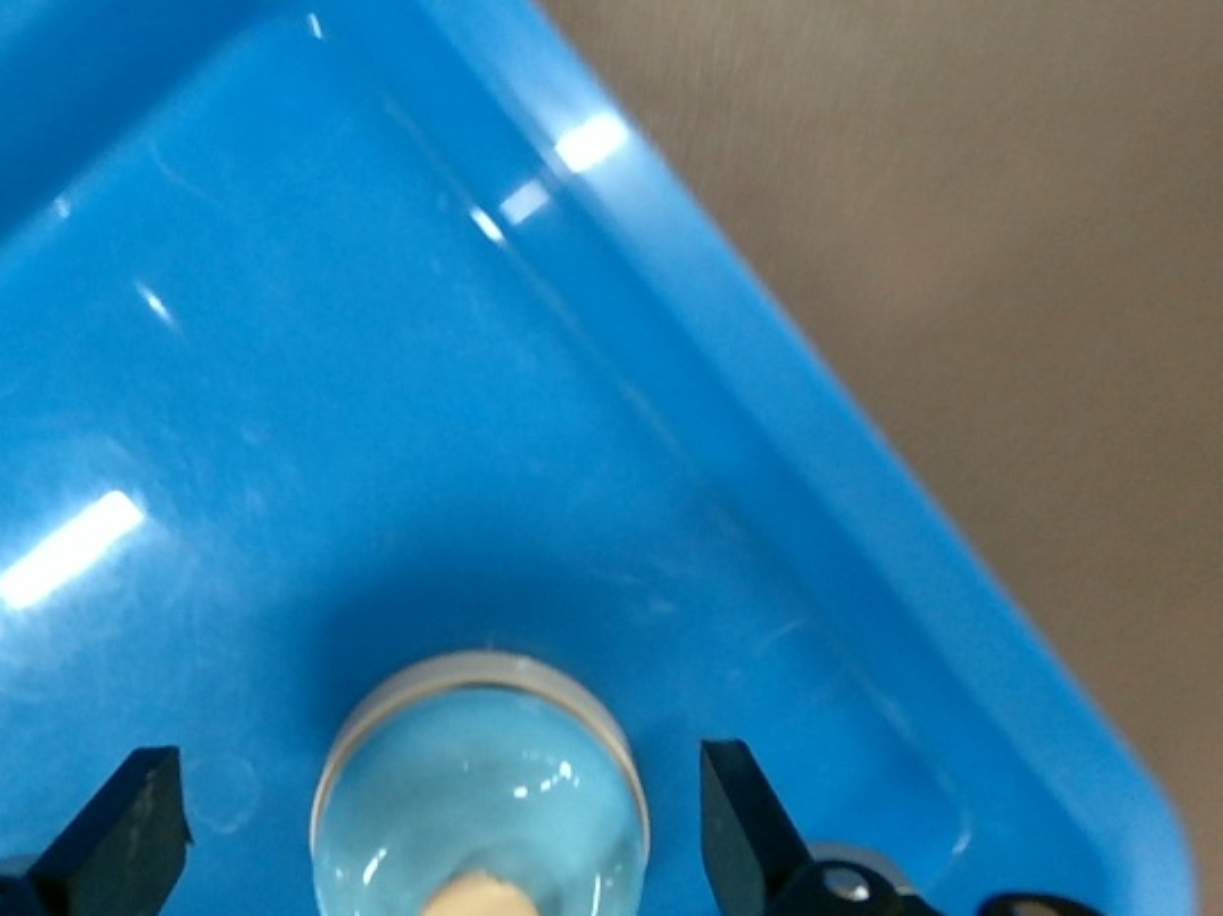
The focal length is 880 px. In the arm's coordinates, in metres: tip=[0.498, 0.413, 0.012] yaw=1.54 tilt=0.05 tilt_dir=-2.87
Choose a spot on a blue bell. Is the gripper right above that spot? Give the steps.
Blue bell: pixel (480, 844)
Spot straight below the gripper: (442, 760)
Gap right in the image ≈ 0.007 m
Gap up in the image ≈ -0.002 m
Image right, in the arm's axes = (cos(yaw), sin(yaw)) = (cos(1.54), sin(1.54)) = (0.031, 1.000)
Image up, in the arm's axes = (-sin(yaw), cos(yaw)) = (-1.000, 0.031)
Move = gap right × image right + gap up × image up = 0.007 × (0.031, 1.000) + (-0.002) × (-1.000, 0.031) = (0.002, 0.007) m
Target = tip + move = (0.498, 0.413) + (0.002, 0.007) = (0.500, 0.420) m
Distance to move = √(0.002² + 0.007²) = 0.007 m
Lined up (within 0.02 m)? 0.007 < 0.02, so yes
